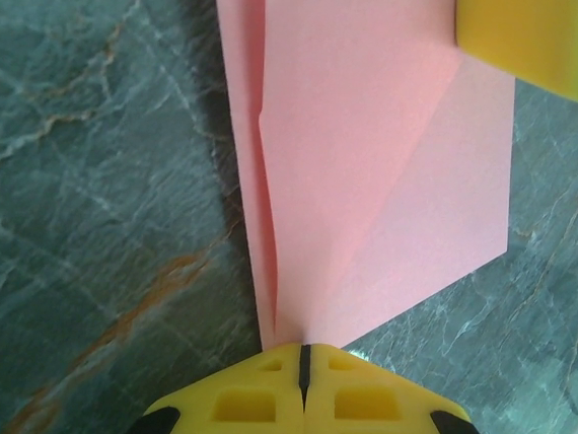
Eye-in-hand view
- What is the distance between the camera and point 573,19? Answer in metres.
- 0.067 m
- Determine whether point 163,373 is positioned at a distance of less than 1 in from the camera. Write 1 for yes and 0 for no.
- 0
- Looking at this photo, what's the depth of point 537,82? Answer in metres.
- 0.076 m
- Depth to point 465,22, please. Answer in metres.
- 0.092 m
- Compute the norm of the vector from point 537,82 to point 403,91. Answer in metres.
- 0.027 m
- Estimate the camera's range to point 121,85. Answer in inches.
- 2.4 in
